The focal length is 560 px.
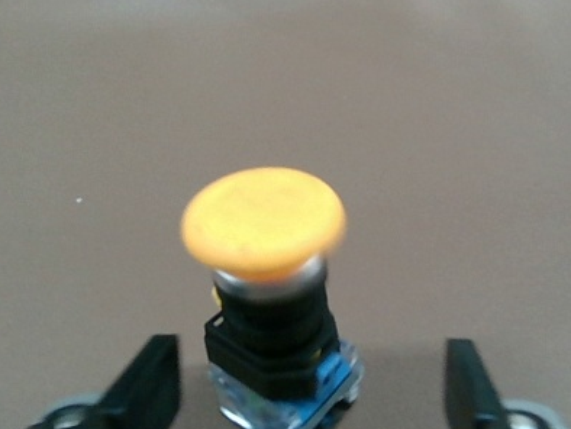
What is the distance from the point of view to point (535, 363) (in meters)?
0.181

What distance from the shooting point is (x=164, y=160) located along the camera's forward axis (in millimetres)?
289

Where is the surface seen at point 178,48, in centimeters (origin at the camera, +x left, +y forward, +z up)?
(7.1, 38.2, 11.2)

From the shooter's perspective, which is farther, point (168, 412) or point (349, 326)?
point (349, 326)

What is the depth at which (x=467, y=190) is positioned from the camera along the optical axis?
0.808 ft

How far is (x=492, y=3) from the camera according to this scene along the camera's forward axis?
39.1cm

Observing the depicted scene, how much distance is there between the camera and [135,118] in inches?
12.69

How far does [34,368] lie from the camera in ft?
0.675

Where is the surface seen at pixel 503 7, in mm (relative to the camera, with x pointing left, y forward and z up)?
(-157, 383, 150)

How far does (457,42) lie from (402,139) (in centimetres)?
11.5

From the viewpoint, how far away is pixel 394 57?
34.5 centimetres

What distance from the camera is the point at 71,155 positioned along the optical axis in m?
0.301

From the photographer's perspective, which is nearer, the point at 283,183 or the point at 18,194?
the point at 283,183

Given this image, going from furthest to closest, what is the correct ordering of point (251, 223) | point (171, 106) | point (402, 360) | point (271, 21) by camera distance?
point (271, 21)
point (171, 106)
point (402, 360)
point (251, 223)

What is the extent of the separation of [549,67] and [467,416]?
0.844 ft

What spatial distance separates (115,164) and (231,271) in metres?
0.201

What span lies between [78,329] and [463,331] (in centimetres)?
13.8

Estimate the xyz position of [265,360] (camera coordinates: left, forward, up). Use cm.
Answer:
(0.4, 13.1, -3.3)

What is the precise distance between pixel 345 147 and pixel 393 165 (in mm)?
28

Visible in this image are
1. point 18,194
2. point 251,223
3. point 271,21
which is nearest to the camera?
point 251,223

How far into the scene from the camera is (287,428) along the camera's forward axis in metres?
0.143

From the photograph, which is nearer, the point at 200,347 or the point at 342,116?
the point at 200,347

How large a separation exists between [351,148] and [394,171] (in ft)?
0.092
